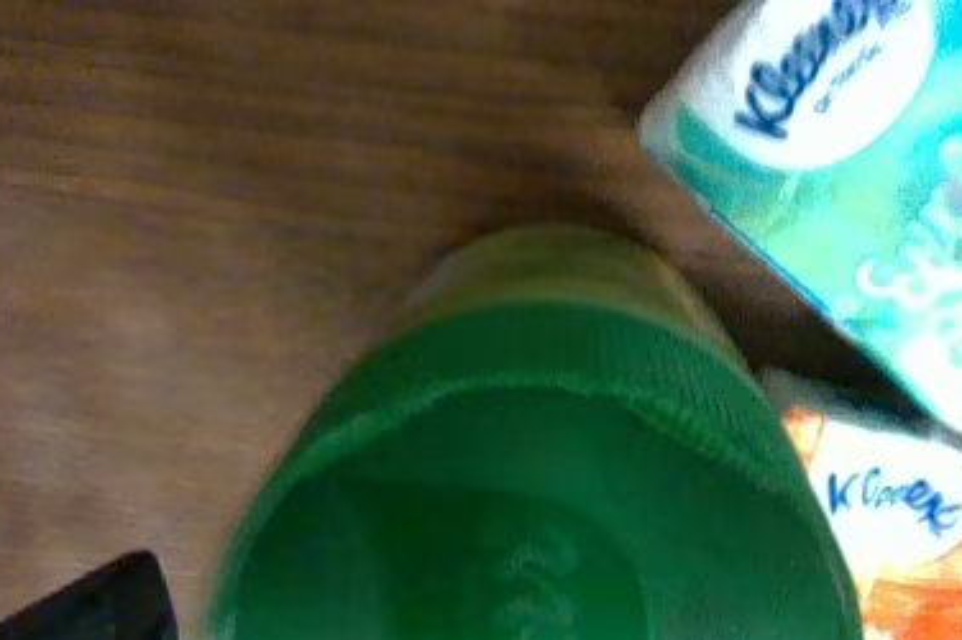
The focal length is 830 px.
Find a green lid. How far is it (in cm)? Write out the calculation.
Pixel: (538, 574)
Endpoints: (262, 494), (809, 494)
Size in the image = 809 - 262 = 547 px
Actual size ≈ 5.1 cm
Distance = focal length * actual size / size in the image = 830 * 5.1 / 547 = 7.7 cm
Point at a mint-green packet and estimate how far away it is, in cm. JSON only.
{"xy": [873, 126], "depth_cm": 12.2}
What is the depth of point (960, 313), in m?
0.127
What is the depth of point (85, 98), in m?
0.151
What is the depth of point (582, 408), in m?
0.074
